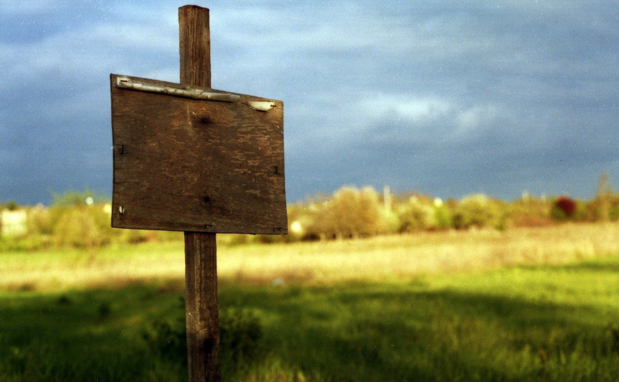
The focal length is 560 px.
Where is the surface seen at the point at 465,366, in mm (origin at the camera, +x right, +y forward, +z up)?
(1660, 5977, -1865)

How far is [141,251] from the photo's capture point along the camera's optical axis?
30.0 metres

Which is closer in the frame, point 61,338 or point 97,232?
point 61,338

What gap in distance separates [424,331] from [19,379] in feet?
15.9

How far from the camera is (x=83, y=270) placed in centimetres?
2133

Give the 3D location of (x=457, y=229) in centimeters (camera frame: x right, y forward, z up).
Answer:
(952, 3619, -250)

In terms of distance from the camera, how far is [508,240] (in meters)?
24.0

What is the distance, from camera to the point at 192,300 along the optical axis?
3.52 m

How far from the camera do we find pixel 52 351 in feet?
21.1

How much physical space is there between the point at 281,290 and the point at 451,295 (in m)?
4.09

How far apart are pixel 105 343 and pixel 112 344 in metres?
0.30

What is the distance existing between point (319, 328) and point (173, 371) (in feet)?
9.90

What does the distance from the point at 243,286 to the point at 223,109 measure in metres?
11.5

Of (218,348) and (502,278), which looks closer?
(218,348)

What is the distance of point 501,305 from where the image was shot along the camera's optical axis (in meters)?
10.1

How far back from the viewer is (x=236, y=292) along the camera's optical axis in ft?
43.6

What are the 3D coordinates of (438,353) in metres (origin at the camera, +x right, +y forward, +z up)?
(1.48, 6.49, -1.87)

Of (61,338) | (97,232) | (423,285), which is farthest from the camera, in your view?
(97,232)

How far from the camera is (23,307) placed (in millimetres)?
13266

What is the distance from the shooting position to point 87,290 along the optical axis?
16.8m

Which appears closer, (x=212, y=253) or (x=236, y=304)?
(x=212, y=253)

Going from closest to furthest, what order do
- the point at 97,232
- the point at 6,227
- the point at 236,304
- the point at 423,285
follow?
the point at 236,304
the point at 423,285
the point at 97,232
the point at 6,227

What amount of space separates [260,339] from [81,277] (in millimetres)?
14876
